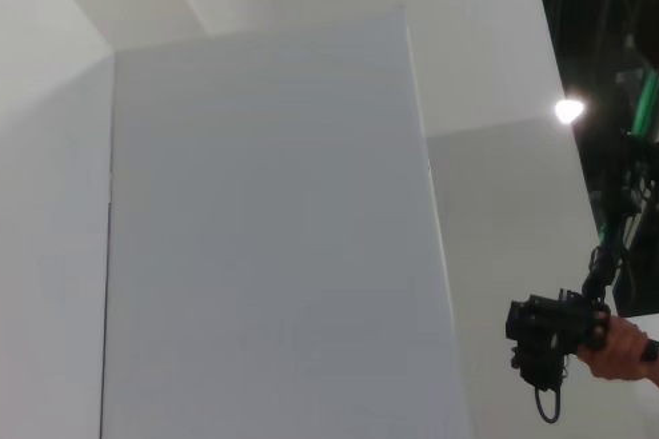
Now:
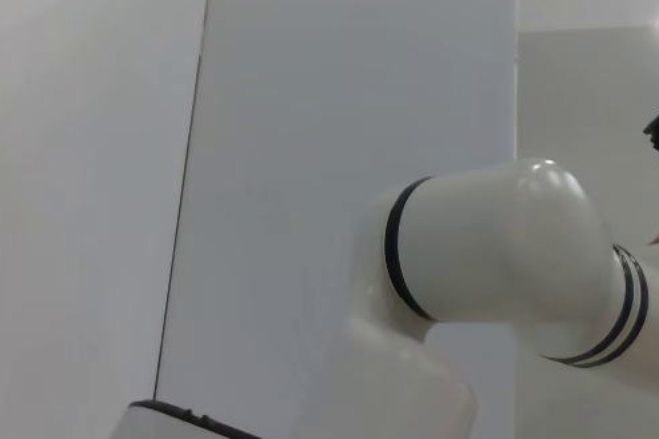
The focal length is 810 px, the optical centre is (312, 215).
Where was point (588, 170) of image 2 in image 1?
[512, 261]
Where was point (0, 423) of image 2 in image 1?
out of view
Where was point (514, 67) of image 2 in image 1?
[426, 174]
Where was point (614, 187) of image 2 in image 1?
[539, 275]
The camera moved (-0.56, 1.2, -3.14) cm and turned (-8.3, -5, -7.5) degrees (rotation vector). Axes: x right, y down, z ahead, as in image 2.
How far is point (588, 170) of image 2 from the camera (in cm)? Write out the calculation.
Same point in image 1: (512, 261)
Lens distortion: small
Without the rotation = (512, 261) rotated by (8.3, 5, 7.5) degrees = (589, 175)
Shift in y = 175 - 170 = 5 px, too small to triangulate
Depth by eye ≈ 190.6 cm
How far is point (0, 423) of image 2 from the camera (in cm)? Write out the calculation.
Same point in image 1: out of view, so can't triangulate
Depth by eye ≈ 62.9 cm
